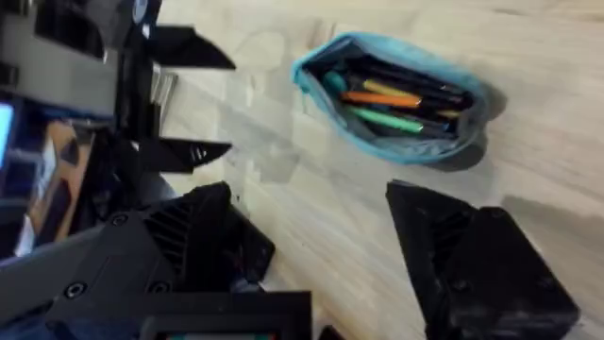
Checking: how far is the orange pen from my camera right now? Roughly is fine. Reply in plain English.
39 cm from the camera.
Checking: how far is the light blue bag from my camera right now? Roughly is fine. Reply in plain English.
32 cm from the camera.
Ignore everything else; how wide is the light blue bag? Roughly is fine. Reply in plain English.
The light blue bag: about 10 cm.
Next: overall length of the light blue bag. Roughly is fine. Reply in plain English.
I'd put the light blue bag at 19 cm.
